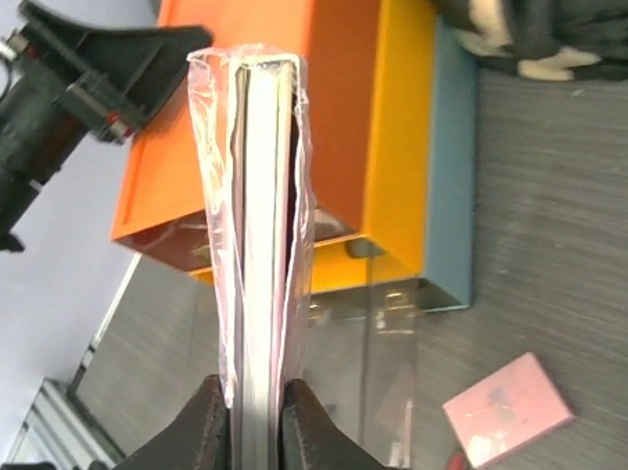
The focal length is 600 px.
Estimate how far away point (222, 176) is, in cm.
11.4
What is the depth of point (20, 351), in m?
0.852
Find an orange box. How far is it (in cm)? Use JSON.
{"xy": [308, 17], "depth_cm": 33.8}
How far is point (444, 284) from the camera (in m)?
0.428
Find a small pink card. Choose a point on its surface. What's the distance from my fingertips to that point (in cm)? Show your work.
Where the fingertips would meet: pixel (253, 389), depth ≈ 14.9 cm
Small pink card: pixel (512, 406), depth ≈ 40.4 cm
Ahead = object depth - fingertip depth = 40.4 - 14.9 = 25.5 cm
Right of the fingertips ≈ 16.9 cm
Down from the fingertips ≈ 4.3 cm
Straight-line distance = √(ahead² + right² + down²) = √(25.5² + 16.9² + 4.3²) = 30.9 cm
